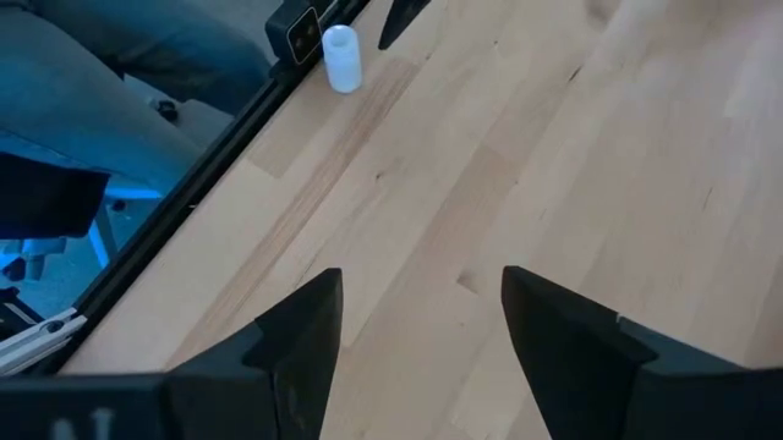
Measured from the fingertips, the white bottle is 0.316 metres away.
